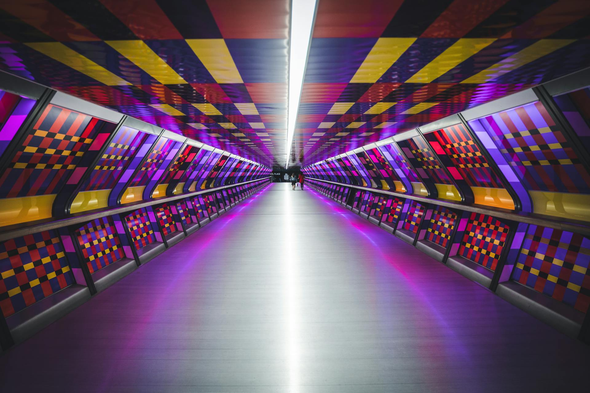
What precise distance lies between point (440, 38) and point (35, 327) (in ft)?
15.7

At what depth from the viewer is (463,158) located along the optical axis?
174 inches

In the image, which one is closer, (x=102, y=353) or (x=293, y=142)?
(x=102, y=353)

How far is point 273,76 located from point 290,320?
2764 millimetres

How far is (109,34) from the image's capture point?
1904 mm

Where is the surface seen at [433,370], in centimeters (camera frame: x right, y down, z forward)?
(120, 151, 222)

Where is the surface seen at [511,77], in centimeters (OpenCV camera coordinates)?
(223, -122, 264)

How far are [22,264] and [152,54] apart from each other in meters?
3.01

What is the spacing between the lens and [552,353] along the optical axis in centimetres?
238

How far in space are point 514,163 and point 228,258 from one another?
496 cm

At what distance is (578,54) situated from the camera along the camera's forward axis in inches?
82.0

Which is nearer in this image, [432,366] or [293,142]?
[432,366]

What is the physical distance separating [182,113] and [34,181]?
2.14 m

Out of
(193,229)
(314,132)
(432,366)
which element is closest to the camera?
(432,366)

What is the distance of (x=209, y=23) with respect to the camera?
179 cm

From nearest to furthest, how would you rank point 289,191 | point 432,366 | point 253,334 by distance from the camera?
point 432,366 < point 253,334 < point 289,191

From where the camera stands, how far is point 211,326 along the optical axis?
9.41 ft

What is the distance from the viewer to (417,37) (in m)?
1.98

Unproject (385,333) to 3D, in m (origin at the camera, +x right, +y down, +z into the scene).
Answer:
(0.96, 1.46, 2.73)

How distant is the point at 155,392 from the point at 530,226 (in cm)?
476

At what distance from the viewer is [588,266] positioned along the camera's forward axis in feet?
9.42

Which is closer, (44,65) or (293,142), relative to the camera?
(44,65)

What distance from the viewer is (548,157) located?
10.0 ft
